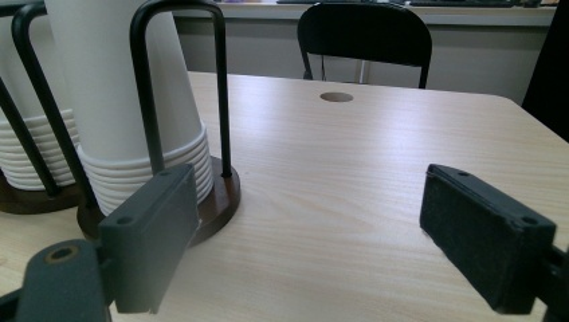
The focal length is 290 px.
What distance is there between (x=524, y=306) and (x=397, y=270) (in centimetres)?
9.9

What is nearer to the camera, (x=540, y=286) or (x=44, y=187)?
(x=540, y=286)

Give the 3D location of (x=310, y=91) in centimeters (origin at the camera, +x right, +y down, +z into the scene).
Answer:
(4.2, -10.7, 45.6)

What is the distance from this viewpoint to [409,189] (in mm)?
229

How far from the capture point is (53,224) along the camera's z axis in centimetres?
19.2

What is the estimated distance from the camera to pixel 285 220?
19.8 cm

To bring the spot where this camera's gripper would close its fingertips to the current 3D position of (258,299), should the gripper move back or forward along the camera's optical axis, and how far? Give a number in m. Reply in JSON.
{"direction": "forward", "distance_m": 0.034}

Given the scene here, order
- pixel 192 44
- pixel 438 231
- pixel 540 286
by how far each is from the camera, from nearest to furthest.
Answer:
pixel 540 286 < pixel 438 231 < pixel 192 44

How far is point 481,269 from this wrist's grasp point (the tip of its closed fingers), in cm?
6.0

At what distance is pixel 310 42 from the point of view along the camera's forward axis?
0.991 m

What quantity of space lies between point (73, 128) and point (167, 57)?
104 mm

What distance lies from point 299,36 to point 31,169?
94.6 centimetres

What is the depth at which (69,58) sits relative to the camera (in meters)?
0.137

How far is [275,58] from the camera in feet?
5.153

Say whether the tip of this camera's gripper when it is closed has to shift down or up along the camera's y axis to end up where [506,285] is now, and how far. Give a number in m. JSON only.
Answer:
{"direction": "down", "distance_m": 0.022}

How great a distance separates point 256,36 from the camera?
1.545 metres

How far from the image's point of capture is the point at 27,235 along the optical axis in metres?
0.184

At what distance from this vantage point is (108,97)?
0.463ft

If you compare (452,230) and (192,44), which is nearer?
(452,230)

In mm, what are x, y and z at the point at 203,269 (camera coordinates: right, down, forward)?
(-45, 61, 162)

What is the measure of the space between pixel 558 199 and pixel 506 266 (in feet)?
0.718

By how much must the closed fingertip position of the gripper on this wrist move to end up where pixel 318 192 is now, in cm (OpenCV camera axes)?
(1.8, 1.8, 11.3)

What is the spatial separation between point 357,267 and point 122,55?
162 mm

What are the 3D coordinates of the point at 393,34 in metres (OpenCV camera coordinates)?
(0.318, -0.366, 0.839)

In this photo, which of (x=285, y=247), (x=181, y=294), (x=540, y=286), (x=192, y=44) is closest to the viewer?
(x=540, y=286)

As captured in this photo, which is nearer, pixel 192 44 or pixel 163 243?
pixel 163 243

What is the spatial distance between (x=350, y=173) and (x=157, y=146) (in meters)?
0.160
